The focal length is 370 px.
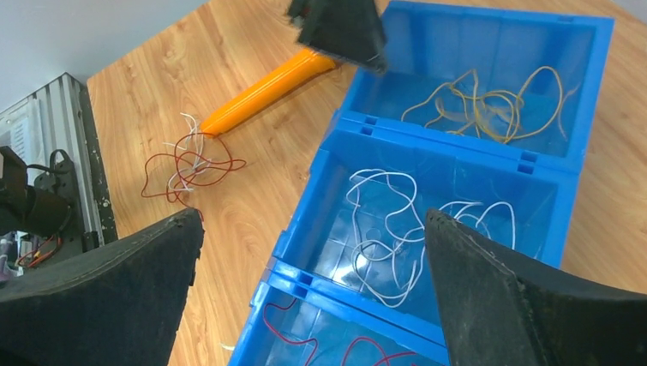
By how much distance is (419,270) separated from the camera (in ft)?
1.25

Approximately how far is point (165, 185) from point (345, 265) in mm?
291

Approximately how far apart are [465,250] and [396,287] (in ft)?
0.96

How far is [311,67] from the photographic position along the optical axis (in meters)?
0.49

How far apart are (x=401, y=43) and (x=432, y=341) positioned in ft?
1.05

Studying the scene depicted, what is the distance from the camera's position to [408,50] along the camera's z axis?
0.43m

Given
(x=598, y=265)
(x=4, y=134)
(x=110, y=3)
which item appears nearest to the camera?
(x=598, y=265)

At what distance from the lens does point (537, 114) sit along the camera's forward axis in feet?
1.32

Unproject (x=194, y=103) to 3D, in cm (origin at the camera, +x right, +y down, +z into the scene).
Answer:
(-20.2, -12.5, 57.0)

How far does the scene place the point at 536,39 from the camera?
34.7cm

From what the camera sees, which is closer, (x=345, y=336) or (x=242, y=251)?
(x=345, y=336)

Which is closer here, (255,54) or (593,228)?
(593,228)

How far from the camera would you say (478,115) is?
1.395ft

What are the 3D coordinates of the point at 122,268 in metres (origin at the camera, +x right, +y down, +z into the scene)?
(-0.051, 0.022, 0.093)

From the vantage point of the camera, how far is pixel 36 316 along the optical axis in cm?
6.6

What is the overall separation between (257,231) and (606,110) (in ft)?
1.37

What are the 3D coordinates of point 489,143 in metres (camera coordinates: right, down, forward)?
(0.137, -0.033, 0.302)

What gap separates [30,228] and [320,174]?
0.42m

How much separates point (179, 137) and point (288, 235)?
27.6 centimetres

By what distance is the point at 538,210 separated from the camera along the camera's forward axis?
1.022 ft

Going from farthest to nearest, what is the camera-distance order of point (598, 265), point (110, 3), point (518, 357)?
point (110, 3) → point (598, 265) → point (518, 357)

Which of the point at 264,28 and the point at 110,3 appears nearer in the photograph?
the point at 264,28

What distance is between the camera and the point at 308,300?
0.975 feet
